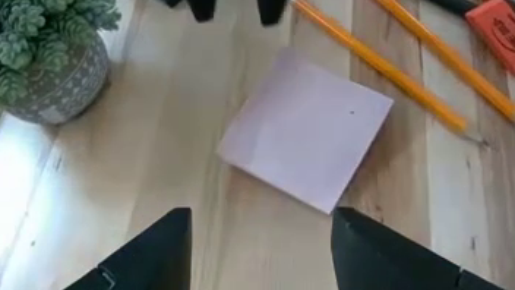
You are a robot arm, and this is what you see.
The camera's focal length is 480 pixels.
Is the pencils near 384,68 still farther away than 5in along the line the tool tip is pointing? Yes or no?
Yes
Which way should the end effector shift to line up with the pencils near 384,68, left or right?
right
